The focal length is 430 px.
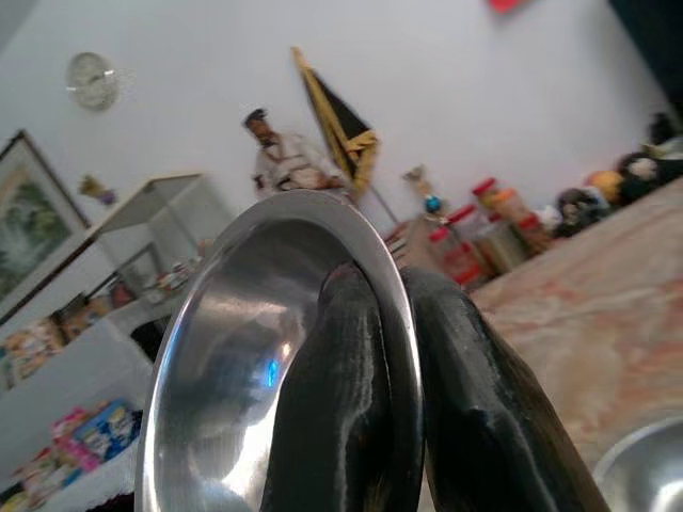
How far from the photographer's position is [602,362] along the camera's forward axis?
0.51 meters

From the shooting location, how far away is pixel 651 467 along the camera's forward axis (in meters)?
0.31

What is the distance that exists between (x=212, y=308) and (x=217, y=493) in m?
0.06

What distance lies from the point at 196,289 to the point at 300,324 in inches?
1.60

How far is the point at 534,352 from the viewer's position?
0.62 metres

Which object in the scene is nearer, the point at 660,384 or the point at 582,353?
the point at 660,384

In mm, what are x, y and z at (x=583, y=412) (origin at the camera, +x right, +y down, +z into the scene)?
(259, 169, 453)

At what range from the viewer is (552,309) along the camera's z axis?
69.7 cm

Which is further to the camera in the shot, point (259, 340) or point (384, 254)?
point (259, 340)

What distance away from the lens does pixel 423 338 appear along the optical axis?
0.233ft

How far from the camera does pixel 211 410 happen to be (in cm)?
15.2

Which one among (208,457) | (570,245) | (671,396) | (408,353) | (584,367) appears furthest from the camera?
(570,245)

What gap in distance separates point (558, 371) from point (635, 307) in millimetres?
136

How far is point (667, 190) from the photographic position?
0.86 metres

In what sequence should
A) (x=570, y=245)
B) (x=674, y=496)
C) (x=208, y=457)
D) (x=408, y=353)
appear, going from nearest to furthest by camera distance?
(x=408, y=353)
(x=208, y=457)
(x=674, y=496)
(x=570, y=245)

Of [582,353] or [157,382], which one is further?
[582,353]

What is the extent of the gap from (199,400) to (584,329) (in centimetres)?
58.7

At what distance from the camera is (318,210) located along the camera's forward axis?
11.3 cm

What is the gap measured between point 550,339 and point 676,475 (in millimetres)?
329

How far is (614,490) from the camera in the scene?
30.5cm

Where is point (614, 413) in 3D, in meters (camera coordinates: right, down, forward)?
(0.275, 0.161, 0.427)

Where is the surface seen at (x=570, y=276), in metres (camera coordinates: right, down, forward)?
(0.415, 0.044, 0.768)

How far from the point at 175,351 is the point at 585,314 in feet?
2.05
